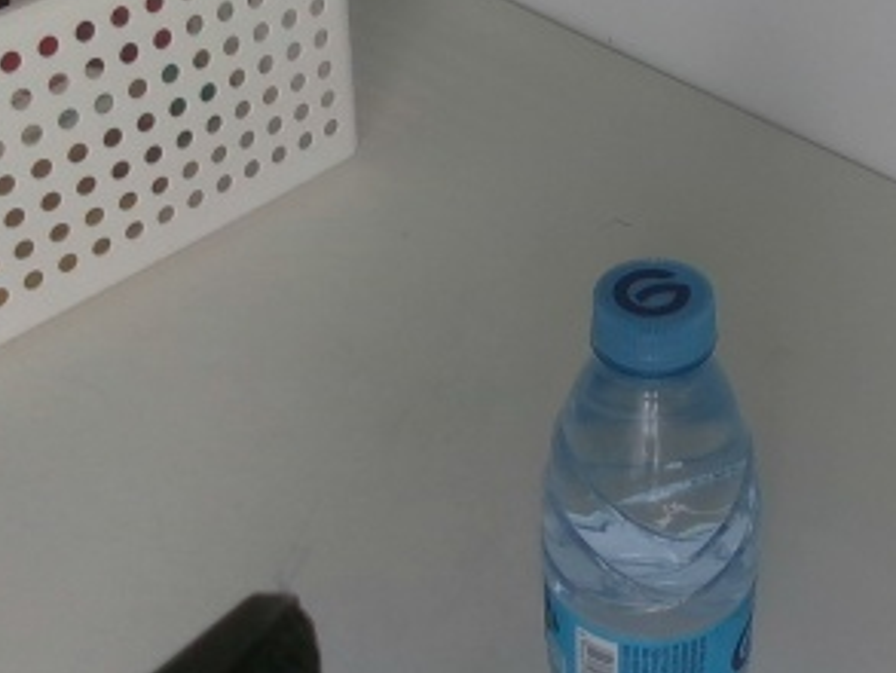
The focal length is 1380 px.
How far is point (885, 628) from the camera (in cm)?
49.0
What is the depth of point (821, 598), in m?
0.501
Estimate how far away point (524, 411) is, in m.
0.573
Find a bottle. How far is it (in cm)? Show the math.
Location: (652, 469)
Opposite edges: (545, 501), (759, 501)
Span in pixels = 759 - 545 = 214 px
True span: about 6.0 cm
Distance from the camera = focal length * true span / span in pixels = 1380 * 6.0 / 214 = 38.7 cm
